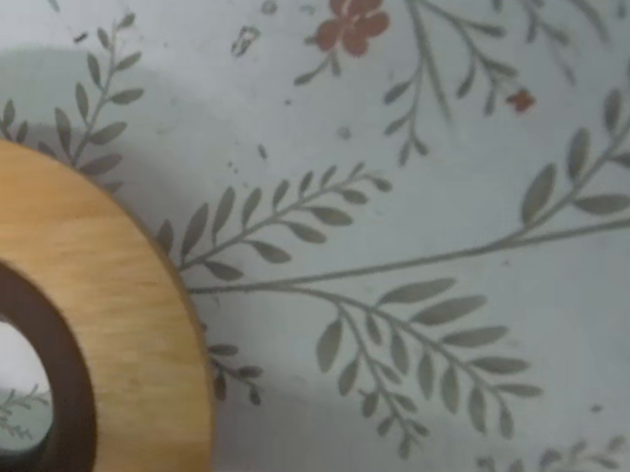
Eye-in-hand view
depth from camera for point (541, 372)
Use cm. Measured from the camera, point (541, 372) is 12.5 cm away.
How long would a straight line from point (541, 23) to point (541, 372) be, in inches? The actual distance between point (541, 23) and point (541, 372) is close to 2.3 in.
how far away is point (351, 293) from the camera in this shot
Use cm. From the viewpoint of this photo, point (351, 293) is 12.2 cm away.
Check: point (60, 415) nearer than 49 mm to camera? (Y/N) N
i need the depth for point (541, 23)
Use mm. From the lens, point (541, 23) is about 126 mm away.
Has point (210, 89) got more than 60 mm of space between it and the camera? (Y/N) Y
